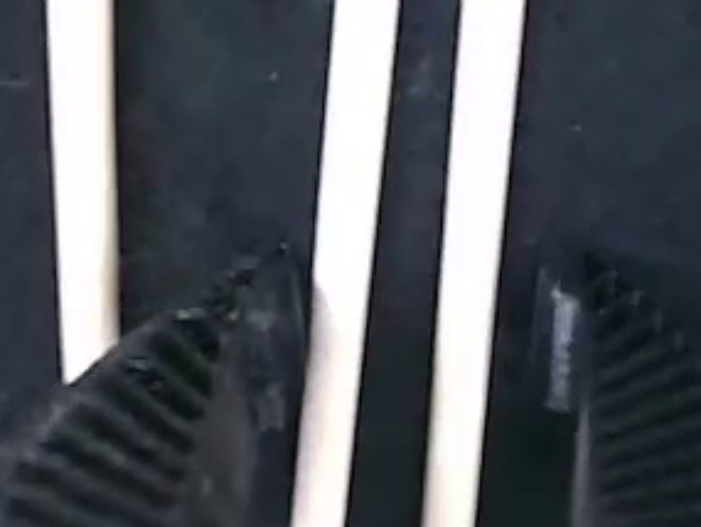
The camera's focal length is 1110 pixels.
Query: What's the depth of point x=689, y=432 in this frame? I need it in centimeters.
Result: ~10.1 centimeters
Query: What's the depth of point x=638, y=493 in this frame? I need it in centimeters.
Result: ~9.5 centimeters
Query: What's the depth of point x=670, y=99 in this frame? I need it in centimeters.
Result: ~11.5 centimeters
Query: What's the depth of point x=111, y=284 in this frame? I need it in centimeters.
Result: ~12.8 centimeters
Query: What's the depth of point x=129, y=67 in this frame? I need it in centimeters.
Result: ~11.6 centimeters
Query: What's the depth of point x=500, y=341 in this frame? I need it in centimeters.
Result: ~12.9 centimeters
